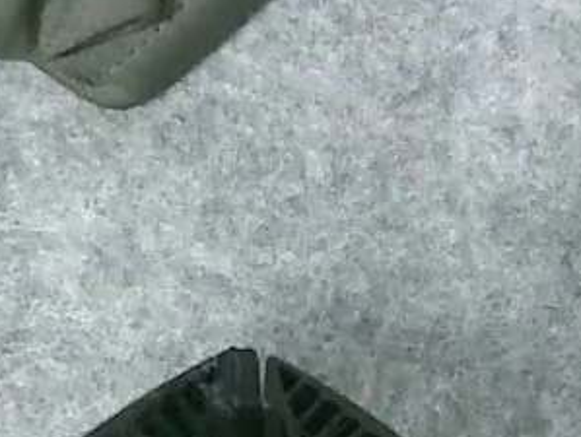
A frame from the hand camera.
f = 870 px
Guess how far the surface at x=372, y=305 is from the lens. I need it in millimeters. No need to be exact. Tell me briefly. Around 139 millimetres.
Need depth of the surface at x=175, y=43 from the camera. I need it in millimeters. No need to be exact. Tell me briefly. Roughly 135 millimetres from the viewpoint.
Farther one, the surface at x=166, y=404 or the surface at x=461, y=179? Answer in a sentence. The surface at x=461, y=179 is further.
